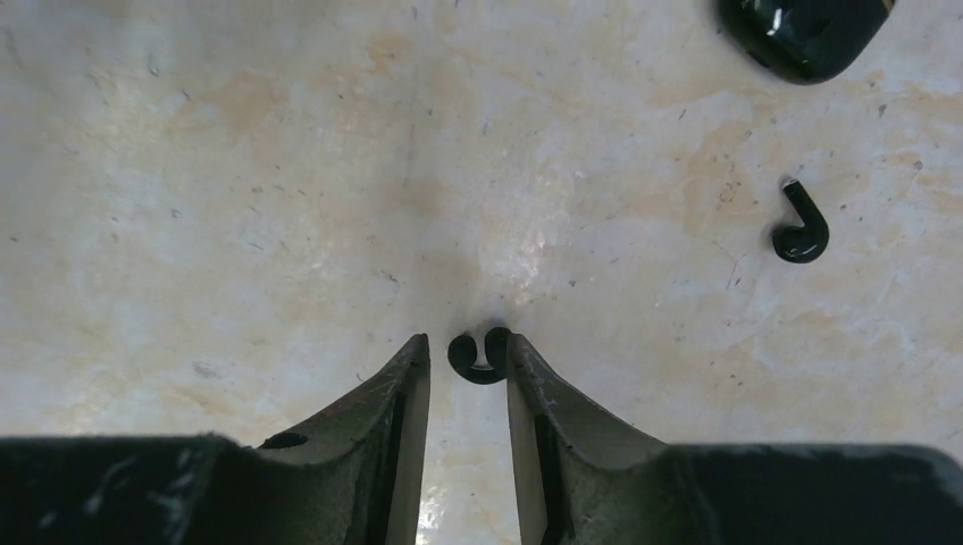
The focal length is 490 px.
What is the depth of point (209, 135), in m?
0.160
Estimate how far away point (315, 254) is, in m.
0.175
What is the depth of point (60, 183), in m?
0.159
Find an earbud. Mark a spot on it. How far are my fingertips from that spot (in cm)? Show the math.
Where the fingertips would meet: pixel (468, 343), depth ≈ 14.9 cm
Earbud: pixel (801, 243), depth ≈ 18.3 cm
Ahead = object depth − fingertip depth = 18.3 − 14.9 = 3.4 cm
Right of the fingertips ≈ 12.4 cm
Down from the fingertips ≈ -3.3 cm
Straight-line distance = √(ahead² + right² + down²) = √(3.4² + 12.4² + (-3.3)²) = 13.3 cm
